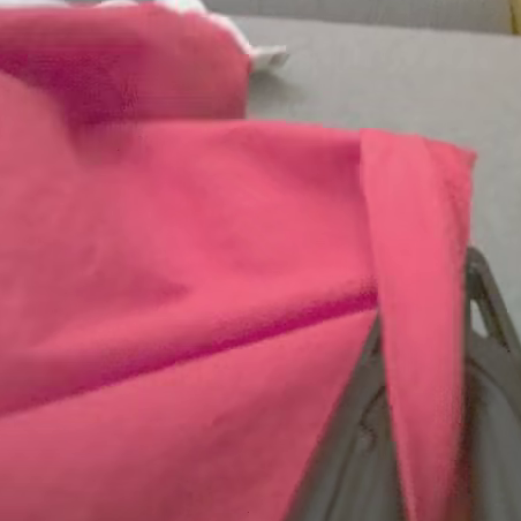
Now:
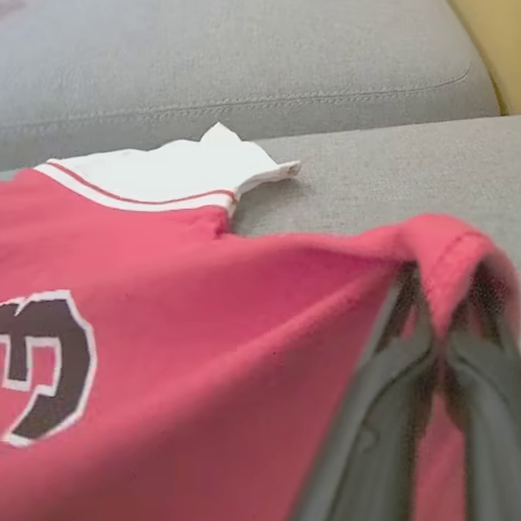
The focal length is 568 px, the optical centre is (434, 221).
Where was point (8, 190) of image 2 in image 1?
out of view
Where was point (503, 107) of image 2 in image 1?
[516, 27]
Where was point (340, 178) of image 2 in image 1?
[337, 82]
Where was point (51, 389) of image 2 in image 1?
out of view
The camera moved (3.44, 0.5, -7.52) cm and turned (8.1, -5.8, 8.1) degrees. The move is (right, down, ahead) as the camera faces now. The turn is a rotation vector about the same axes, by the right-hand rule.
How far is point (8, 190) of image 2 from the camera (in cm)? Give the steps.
In image 1: out of view, so can't triangulate
Depth ≈ 30.5 cm
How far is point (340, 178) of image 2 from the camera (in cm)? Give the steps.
In image 1: (337, 82)
Lens distortion: small
Corrected for the turn = (337, 82) rotated by (-8.1, 5.8, -8.1) degrees = (384, 176)
Disparity in x = 384 - 340 = 44 px
Pixels from centre = 384 - 434 = -50 px
Depth = (focal length · move right - pixels from centre · move ahead) / disparity = (568 · 3.44 - (-50) · (-7.52)) / 44 = (1953.92 - 376) / 44 = 1577.92 / 44 = 35.9 cm
